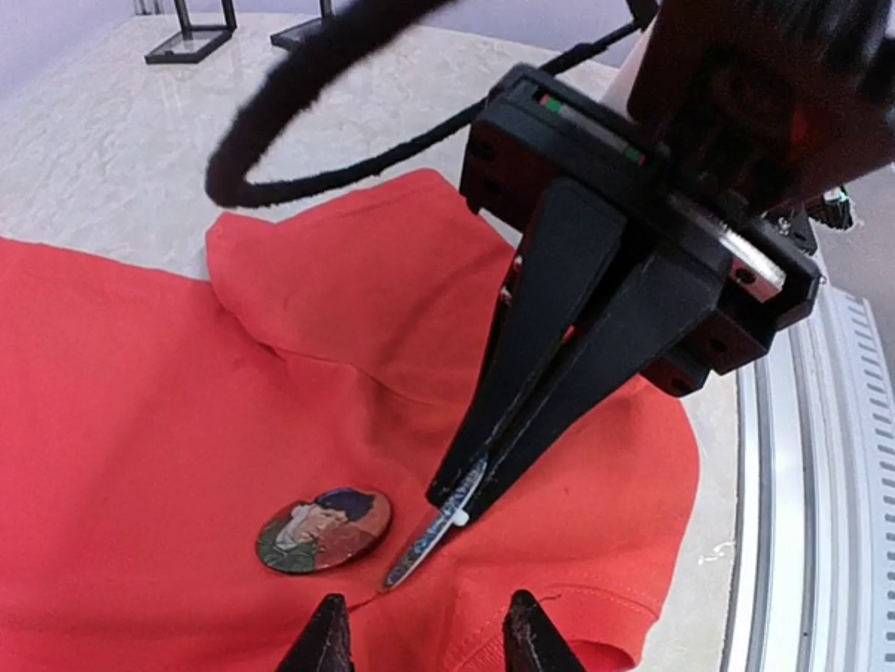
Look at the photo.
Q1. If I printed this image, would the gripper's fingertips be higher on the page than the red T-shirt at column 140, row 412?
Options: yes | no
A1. no

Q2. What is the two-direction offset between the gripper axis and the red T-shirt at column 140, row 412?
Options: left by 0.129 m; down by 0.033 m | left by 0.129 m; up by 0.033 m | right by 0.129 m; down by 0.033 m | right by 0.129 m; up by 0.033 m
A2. left by 0.129 m; down by 0.033 m

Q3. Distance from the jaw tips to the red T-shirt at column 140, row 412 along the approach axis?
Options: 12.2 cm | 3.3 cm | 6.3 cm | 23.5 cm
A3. 12.2 cm

